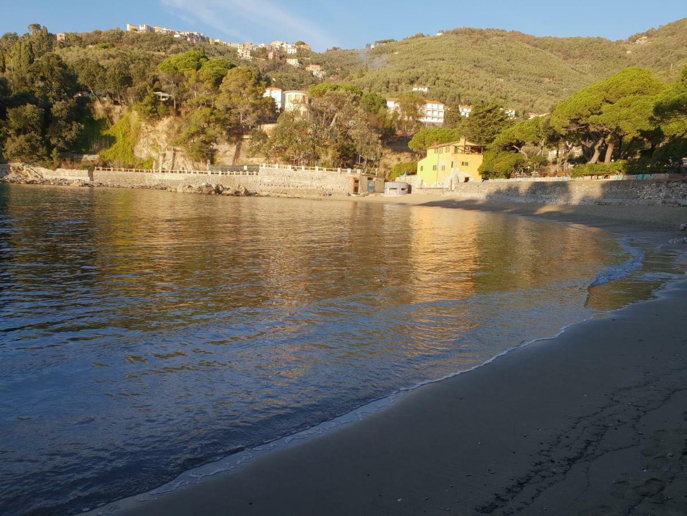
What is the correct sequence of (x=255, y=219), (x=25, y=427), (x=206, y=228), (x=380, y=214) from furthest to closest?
1. (x=380, y=214)
2. (x=255, y=219)
3. (x=206, y=228)
4. (x=25, y=427)

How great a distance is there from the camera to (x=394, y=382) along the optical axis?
18.2 ft

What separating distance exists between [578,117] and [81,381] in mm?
50788

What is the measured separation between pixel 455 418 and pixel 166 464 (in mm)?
2810

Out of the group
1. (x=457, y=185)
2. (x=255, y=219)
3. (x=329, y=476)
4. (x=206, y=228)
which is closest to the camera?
(x=329, y=476)

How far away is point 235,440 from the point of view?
4.17 metres

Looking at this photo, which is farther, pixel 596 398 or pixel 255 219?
pixel 255 219

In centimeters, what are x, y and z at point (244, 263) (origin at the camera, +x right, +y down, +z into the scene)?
(-323, 18, 1414)

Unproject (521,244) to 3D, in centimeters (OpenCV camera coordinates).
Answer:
(842, -64, 2053)

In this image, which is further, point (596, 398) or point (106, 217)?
point (106, 217)

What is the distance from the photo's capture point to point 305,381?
18.1 feet

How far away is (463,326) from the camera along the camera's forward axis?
795 centimetres

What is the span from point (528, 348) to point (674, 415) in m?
2.51

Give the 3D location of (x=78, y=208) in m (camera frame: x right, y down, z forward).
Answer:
(-19.34, -3.58, 31.77)

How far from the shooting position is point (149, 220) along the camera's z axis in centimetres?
2609

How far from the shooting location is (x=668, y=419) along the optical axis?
13.8 ft

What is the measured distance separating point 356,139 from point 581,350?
234 ft

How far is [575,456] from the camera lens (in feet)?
11.9

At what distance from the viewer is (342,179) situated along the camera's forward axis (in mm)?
70375

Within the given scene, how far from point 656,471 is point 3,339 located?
8.51 meters

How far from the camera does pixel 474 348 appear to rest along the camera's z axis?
679 cm

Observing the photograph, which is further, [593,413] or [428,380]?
[428,380]

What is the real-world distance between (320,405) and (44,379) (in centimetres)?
354
